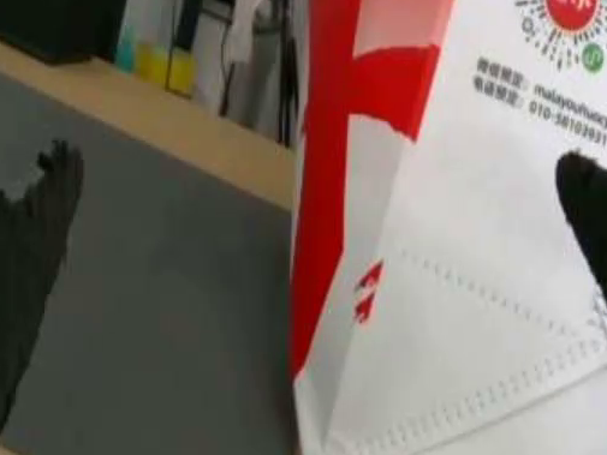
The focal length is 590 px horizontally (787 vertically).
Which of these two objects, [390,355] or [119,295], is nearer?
[390,355]

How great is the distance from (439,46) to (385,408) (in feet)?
0.405

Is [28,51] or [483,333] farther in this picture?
[28,51]

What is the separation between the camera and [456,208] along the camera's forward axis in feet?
0.831

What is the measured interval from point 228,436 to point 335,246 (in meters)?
0.091

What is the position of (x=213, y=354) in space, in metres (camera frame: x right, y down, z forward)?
(-0.053, 0.055, 0.341)

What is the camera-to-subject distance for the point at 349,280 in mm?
264

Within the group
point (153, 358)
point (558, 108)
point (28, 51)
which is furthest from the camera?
point (28, 51)

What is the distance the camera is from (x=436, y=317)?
0.860ft

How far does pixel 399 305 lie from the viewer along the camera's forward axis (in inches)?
10.33

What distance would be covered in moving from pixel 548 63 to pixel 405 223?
0.255 ft

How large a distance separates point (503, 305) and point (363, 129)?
0.084 meters

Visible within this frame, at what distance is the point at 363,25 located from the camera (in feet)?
0.831

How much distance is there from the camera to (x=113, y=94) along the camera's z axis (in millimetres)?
669

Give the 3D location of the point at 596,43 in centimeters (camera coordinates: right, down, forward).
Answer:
(12.1, -5.7, 24.0)

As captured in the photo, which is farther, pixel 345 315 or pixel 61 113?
pixel 61 113

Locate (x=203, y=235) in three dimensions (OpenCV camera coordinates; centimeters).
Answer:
(-8.1, 0.4, 46.6)

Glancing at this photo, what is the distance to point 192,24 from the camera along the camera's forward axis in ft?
5.101

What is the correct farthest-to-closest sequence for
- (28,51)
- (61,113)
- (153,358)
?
(28,51)
(61,113)
(153,358)

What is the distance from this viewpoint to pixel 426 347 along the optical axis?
26.5 cm

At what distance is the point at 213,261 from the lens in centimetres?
43.7

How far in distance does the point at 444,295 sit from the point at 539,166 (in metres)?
0.058
